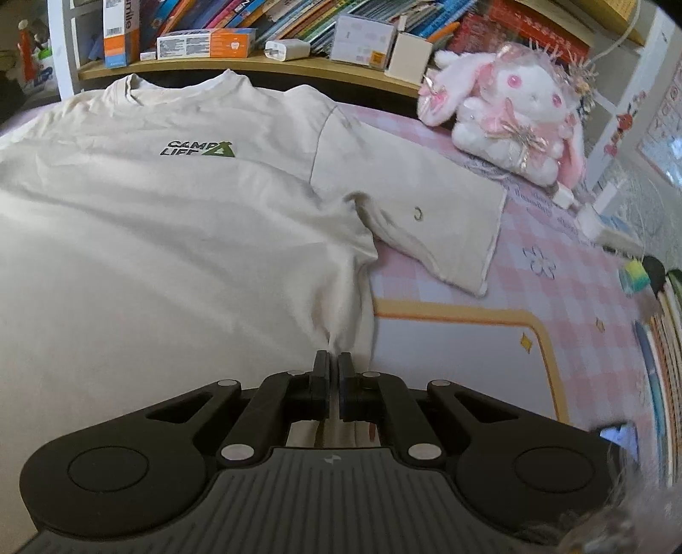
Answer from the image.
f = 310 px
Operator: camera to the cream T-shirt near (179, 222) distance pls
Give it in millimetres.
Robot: About 204 mm.
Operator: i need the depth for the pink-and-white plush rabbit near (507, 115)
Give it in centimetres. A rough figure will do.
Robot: 29 cm or so.
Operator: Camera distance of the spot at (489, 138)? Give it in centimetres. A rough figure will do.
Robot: Roughly 31 cm from the viewpoint.
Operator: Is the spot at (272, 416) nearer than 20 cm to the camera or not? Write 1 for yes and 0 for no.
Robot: 1
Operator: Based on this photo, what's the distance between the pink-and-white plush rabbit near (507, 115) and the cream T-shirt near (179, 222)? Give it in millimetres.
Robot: Close to 363 mm.
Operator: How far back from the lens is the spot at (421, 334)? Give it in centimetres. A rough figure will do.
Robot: Close to 19 cm.
